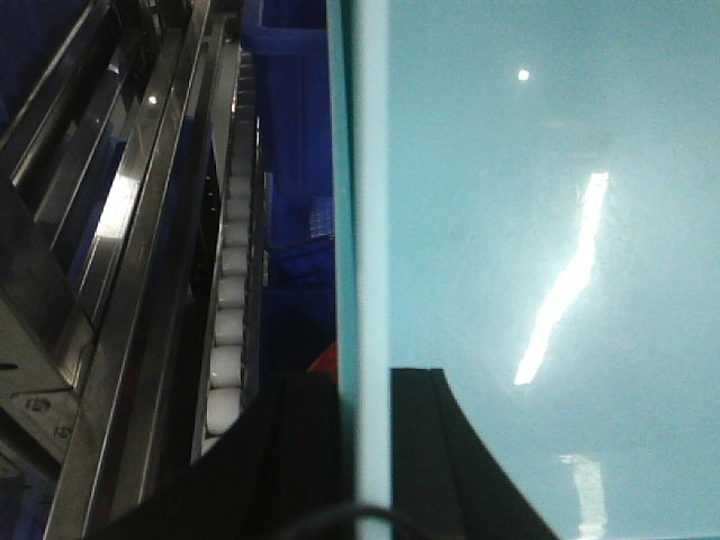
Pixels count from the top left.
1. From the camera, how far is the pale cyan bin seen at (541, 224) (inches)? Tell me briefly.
Looking through the camera, the pale cyan bin seen at (541, 224) is about 7.9in away.
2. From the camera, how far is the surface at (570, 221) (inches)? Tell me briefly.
Looking through the camera, the surface at (570, 221) is about 7.9in away.
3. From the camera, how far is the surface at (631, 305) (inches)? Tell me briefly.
Looking through the camera, the surface at (631, 305) is about 7.8in away.
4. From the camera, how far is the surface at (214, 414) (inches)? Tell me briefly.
Looking through the camera, the surface at (214, 414) is about 17.0in away.
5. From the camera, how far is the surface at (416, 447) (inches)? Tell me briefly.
Looking through the camera, the surface at (416, 447) is about 3.3in away.
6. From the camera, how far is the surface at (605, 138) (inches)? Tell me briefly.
Looking through the camera, the surface at (605, 138) is about 8.0in away.
